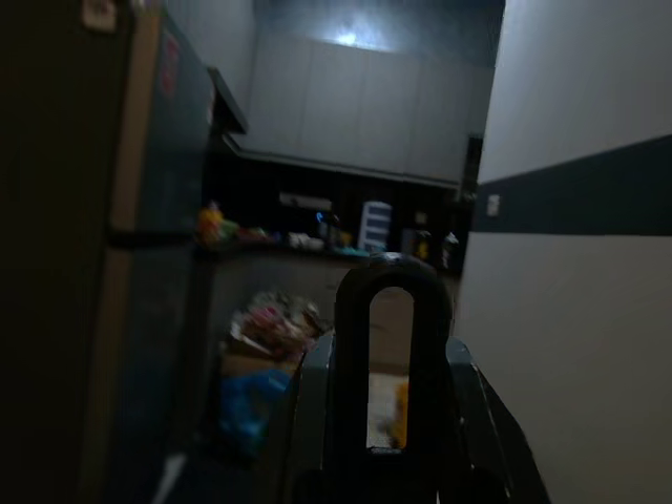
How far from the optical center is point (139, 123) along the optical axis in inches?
34.58

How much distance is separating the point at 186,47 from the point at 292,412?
1.178 m

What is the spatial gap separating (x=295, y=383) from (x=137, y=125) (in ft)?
3.067

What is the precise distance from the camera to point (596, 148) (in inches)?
42.52

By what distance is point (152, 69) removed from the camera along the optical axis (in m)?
0.874

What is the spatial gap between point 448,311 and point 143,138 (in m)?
0.922

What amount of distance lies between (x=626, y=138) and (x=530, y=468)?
3.786ft

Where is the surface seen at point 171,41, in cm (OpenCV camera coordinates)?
(-38.2, -47.9, 96.7)

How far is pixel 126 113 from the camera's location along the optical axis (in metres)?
0.868

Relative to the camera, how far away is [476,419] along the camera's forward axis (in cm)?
7.6

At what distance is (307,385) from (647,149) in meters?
1.094

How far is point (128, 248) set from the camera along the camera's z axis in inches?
34.10

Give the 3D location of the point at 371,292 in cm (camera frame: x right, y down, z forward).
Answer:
(0.7, 0.9, 9.1)

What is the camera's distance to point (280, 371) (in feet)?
5.568

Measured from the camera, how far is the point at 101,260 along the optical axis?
32.94 inches

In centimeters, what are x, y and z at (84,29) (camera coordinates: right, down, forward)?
(-50.6, -43.8, 83.8)

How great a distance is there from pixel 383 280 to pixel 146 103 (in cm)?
93.7

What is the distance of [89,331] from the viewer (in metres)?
0.844
